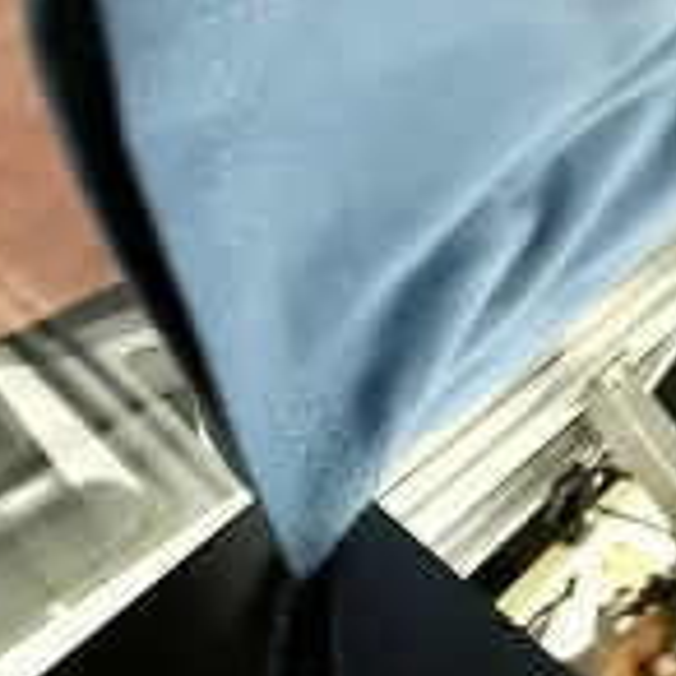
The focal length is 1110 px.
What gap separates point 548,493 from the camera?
0.625 m

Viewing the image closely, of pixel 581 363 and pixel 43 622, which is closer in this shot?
pixel 43 622

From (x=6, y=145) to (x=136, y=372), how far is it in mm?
86

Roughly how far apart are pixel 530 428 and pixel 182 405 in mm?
221

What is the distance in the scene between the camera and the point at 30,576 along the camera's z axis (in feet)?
0.776

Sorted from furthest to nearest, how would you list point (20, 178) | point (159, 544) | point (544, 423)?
point (544, 423) > point (159, 544) > point (20, 178)

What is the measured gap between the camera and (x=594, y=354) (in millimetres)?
475

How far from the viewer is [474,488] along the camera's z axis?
44.1 centimetres

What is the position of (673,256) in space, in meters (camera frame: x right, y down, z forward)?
(0.157, -0.038, 0.526)

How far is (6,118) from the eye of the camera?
0.167m

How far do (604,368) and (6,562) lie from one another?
30.2 cm

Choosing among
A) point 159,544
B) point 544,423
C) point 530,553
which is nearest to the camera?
point 159,544

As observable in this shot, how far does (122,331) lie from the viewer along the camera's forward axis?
233 millimetres

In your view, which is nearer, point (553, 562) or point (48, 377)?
point (48, 377)

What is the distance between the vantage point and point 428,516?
1.384 ft

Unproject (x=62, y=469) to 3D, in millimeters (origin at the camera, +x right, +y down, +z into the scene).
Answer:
(-61, 29, 245)

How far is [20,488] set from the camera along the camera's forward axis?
239 mm

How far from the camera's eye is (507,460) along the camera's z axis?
1.493 feet

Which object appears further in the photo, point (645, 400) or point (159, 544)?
point (645, 400)

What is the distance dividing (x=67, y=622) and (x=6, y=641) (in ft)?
0.044

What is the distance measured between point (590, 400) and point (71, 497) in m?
0.277

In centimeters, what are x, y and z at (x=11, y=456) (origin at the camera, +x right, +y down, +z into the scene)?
(-6.8, 2.5, 23.0)
